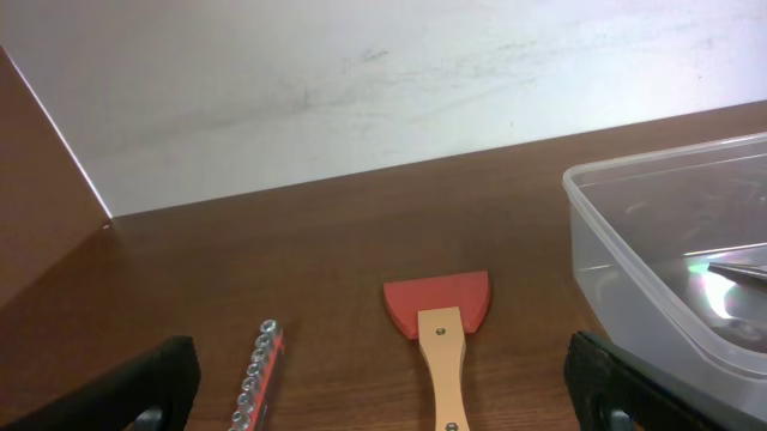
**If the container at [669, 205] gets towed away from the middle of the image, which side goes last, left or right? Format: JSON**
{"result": "left"}

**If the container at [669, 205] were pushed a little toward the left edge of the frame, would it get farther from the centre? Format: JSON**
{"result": "no"}

